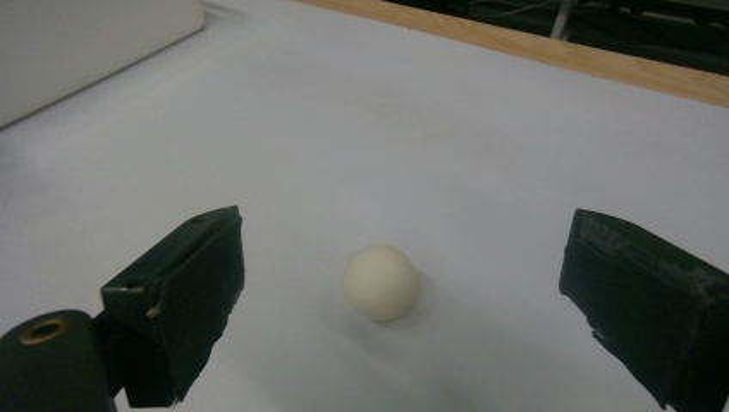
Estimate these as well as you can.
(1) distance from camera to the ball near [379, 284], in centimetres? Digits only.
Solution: 18.6
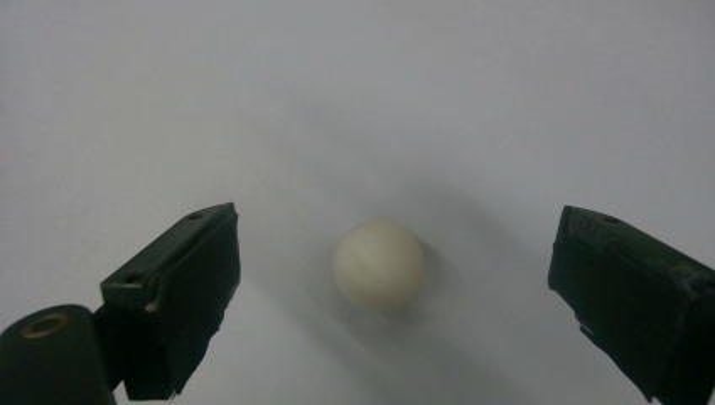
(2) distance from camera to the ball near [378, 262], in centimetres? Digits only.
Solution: 14.9
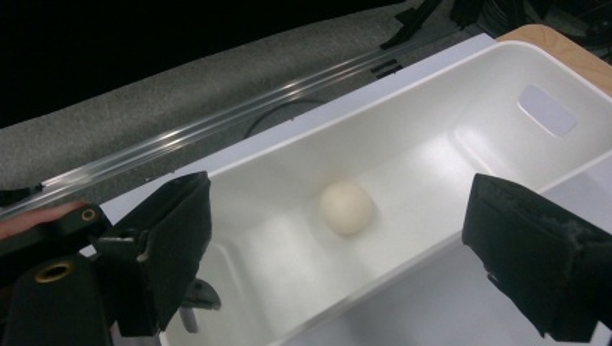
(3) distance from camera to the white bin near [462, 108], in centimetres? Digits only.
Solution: 26.6
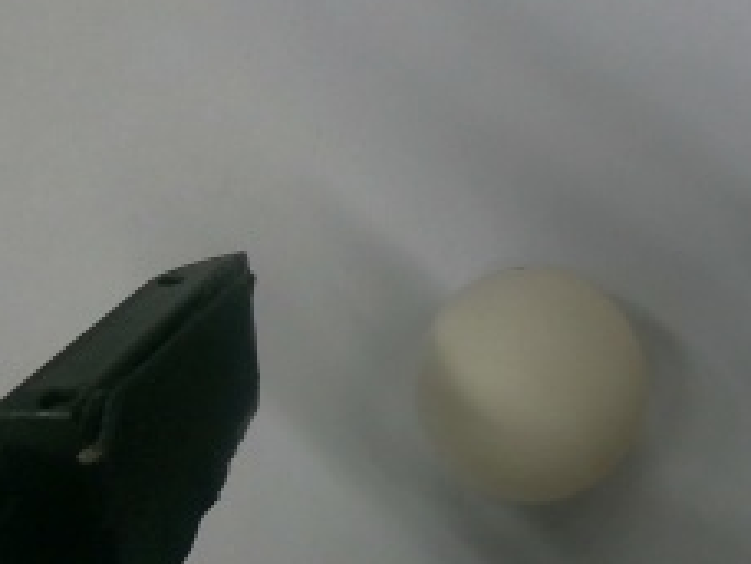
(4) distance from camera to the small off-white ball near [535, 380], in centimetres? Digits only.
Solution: 11.0
